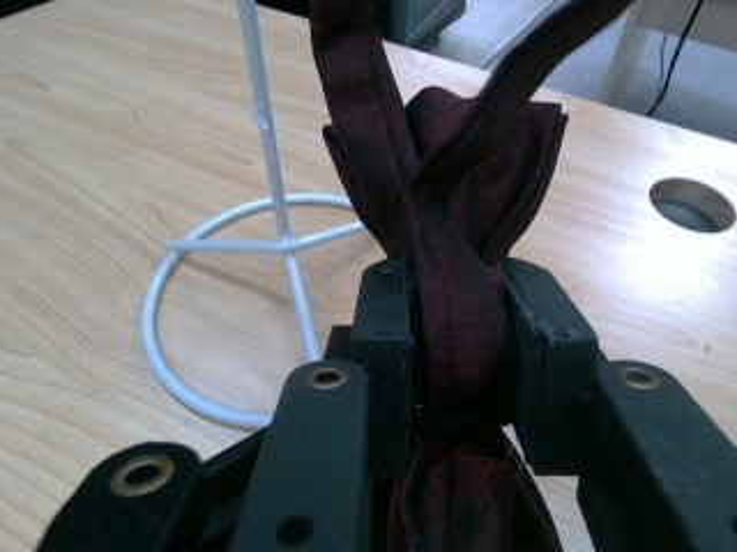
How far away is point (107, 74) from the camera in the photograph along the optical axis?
38.3 cm

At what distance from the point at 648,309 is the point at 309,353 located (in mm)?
161

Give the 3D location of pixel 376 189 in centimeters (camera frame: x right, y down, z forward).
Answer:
(0.2, -1.7, 10.1)

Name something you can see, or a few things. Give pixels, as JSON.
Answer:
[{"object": "bow tie", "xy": [450, 217]}]

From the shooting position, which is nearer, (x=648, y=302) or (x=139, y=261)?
(x=648, y=302)

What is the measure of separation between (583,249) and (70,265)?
26.0cm

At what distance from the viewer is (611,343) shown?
0.714 feet

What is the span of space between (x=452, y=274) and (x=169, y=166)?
26.3 centimetres

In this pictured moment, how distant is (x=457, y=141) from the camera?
91 millimetres

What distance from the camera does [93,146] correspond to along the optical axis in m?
0.324

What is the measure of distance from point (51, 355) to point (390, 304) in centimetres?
19.8

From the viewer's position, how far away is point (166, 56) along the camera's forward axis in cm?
40.1

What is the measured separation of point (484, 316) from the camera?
87 millimetres

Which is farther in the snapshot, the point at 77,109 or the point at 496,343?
the point at 77,109

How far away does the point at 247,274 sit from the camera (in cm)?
25.0

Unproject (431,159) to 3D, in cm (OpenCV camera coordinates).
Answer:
(1.2, -2.2, 9.3)

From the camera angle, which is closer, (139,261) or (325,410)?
(325,410)

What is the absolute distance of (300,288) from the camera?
216 millimetres
